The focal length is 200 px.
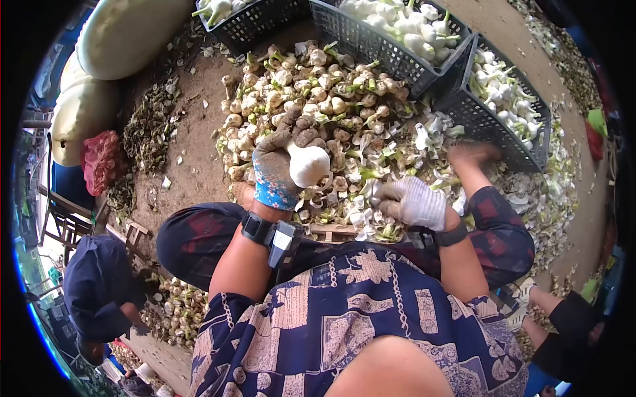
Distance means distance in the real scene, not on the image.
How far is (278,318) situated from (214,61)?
0.911m

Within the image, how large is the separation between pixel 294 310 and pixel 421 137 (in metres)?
0.602

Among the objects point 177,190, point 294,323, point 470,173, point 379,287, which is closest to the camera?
point 294,323

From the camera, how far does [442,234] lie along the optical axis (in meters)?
0.280

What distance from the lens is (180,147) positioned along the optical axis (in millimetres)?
689

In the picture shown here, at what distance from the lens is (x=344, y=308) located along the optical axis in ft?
0.692

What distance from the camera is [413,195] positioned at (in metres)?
0.279

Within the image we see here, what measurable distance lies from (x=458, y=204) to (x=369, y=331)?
0.569 metres

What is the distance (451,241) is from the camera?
267mm

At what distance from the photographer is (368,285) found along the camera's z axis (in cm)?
25.1

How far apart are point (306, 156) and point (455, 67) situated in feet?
2.088

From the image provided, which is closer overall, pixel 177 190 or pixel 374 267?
pixel 374 267

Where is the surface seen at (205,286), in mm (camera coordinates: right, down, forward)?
(-204, 149, 292)

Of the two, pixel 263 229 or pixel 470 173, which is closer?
pixel 263 229

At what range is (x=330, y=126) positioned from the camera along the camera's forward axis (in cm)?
58.7

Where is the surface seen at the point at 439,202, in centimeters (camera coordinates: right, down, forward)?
(18.0, 0.2, 27.2)

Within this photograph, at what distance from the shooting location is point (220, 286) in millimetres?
268

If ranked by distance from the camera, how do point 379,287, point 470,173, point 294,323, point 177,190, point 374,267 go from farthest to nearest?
1. point 177,190
2. point 470,173
3. point 374,267
4. point 379,287
5. point 294,323

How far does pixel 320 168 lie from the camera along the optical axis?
0.818 ft

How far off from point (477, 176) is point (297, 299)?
1.971 feet

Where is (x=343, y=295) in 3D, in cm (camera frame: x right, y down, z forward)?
(2.8, 11.9, 23.5)

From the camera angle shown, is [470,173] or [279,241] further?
[470,173]

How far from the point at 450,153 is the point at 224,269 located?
27.44 inches
